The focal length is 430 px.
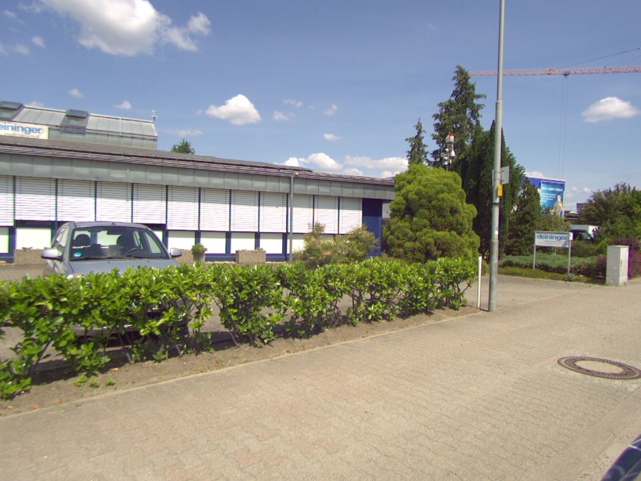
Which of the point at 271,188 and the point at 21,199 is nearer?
the point at 21,199

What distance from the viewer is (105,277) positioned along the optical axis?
406cm

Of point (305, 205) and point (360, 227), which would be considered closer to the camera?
point (360, 227)

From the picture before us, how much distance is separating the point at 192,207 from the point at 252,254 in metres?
2.65

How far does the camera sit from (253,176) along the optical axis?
50.8 ft

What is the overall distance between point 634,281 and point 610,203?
2880 centimetres

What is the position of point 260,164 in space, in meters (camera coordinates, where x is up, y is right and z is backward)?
(2.80, -2.32, -16.26)

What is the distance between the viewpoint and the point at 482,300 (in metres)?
9.22

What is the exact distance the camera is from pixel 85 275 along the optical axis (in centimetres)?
400

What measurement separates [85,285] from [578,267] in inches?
587

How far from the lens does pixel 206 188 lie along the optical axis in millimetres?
15038

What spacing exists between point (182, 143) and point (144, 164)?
48.7m

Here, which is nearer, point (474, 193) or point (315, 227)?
point (315, 227)

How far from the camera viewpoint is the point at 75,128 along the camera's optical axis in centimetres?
1975

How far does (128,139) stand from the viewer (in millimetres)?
20884

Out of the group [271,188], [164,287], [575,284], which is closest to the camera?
[164,287]

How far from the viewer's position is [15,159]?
39.8 feet

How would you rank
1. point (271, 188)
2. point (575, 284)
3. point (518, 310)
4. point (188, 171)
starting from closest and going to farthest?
point (518, 310) < point (575, 284) < point (188, 171) < point (271, 188)

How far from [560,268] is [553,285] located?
11.4ft

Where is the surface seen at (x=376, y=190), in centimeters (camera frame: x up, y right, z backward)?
(200, 227, -1785)

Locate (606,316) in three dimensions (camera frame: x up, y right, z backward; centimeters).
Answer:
(-124, 490, -768)

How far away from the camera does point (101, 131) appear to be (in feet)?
66.6

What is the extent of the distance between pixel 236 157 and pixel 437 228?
9.17 meters
